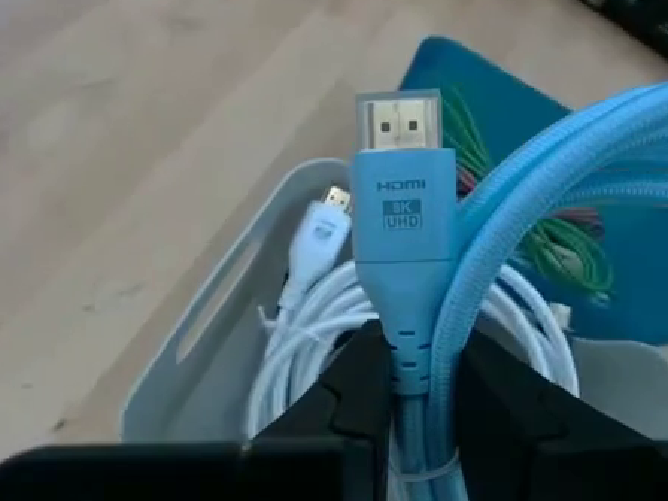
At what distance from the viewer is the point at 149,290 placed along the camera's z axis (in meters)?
0.242

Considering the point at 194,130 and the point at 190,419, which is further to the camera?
the point at 194,130

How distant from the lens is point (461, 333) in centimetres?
8.7

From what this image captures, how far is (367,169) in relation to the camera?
88 mm

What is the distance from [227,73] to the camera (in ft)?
1.038

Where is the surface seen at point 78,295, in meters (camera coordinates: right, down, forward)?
(-0.118, 0.021, 0.232)

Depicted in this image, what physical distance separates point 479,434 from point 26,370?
20.7 centimetres

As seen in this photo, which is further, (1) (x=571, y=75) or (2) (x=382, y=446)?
(1) (x=571, y=75)

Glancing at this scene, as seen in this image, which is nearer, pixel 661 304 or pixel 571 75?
pixel 661 304

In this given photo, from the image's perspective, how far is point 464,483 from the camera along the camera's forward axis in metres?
0.087

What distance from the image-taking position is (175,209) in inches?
10.39

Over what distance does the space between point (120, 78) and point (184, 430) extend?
0.671ft

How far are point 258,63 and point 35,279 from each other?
0.190 m

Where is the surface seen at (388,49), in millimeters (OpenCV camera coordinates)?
(42, -154, 371)

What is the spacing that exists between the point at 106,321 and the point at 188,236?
0.188 feet

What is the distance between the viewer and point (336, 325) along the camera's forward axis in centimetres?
19.1

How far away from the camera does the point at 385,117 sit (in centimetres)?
9.2

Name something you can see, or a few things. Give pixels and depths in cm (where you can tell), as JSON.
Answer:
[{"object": "coil", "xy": [612, 194], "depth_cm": 10.2}, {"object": "white cable", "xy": [322, 316]}, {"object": "plug marked HDMI", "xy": [401, 175], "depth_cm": 8.8}]
